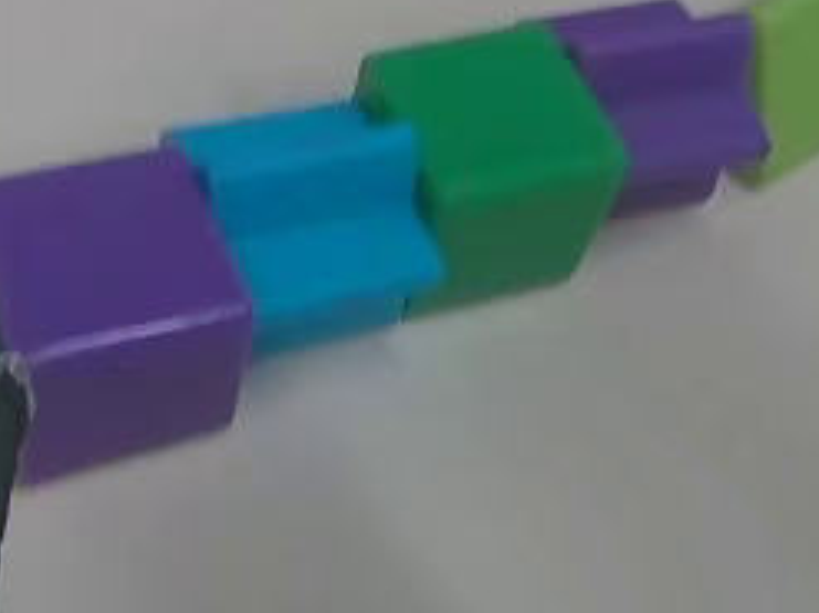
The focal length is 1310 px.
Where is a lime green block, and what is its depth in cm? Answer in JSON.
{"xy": [525, 164], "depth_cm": 18.3}
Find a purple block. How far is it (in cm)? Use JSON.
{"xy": [97, 256], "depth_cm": 16.1}
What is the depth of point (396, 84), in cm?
18.8
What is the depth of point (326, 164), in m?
0.178
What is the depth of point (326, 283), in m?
0.176
